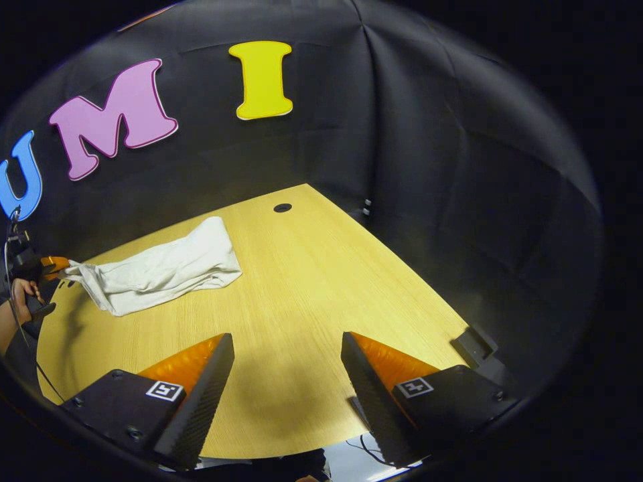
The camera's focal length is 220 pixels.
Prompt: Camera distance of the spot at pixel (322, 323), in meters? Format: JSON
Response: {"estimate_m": 0.311}

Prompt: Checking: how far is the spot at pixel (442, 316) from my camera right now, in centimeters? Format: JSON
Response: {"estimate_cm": 28.6}

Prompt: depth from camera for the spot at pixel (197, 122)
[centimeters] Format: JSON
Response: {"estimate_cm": 40.8}

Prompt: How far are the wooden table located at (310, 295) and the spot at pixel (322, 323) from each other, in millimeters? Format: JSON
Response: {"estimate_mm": 65}

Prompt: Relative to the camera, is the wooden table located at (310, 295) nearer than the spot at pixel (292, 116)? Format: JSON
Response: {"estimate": true}

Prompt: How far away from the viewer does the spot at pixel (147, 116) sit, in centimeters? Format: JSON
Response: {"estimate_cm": 31.0}

